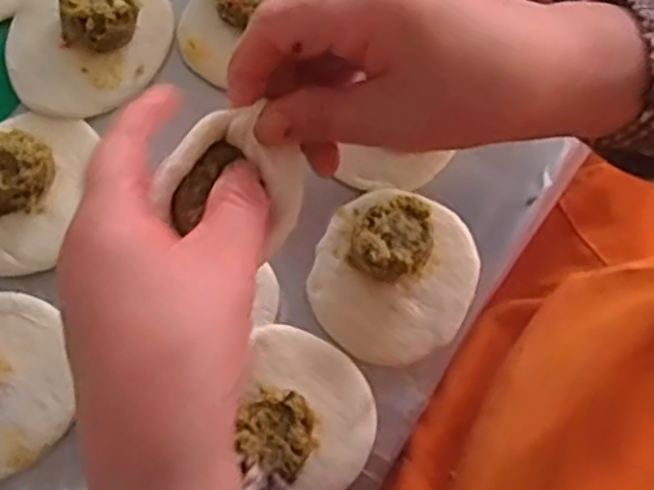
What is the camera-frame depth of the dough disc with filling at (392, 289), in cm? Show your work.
Opposite edges: (392, 189), (392, 368)
True size parallel to the image plane ≈ 8.9 cm
Size in the image = 368 - 189 = 179 px
Focal length ≈ 780 px
Depth = focal length × true size / size in the image = 780 × 8.9 / 179 = 38.8 cm
